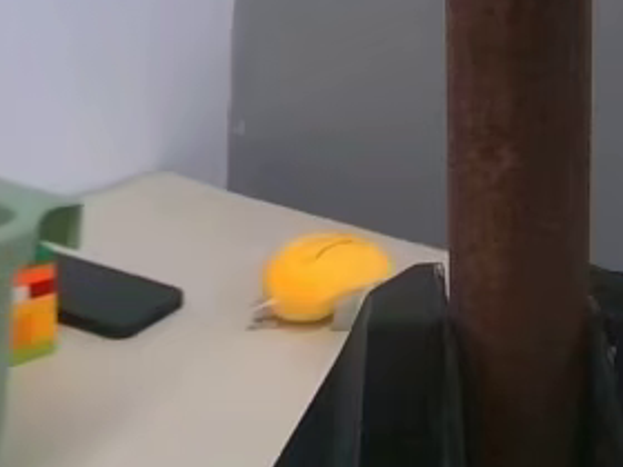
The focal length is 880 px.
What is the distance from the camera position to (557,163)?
0.071 metres

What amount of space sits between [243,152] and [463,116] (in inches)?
33.25

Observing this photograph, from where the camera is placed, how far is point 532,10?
0.070m

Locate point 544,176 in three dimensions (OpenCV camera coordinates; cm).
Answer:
(1.9, -0.5, 7.1)

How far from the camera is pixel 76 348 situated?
20.91 inches

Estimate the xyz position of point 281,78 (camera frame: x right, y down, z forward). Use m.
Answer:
(-0.028, -0.152, 0.875)

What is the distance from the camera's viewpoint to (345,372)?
0.073 m

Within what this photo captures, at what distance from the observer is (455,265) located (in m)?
0.075

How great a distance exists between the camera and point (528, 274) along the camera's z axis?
7.1 cm

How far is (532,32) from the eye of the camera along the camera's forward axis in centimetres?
7.0

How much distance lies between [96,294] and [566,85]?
1.746 ft

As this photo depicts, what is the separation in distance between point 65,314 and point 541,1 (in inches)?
20.39

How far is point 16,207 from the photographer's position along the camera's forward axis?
1.034ft

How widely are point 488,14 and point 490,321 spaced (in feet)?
0.083

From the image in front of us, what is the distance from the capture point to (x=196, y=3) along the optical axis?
841 millimetres

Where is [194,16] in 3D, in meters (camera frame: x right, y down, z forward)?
(-0.108, -0.205, 0.845)
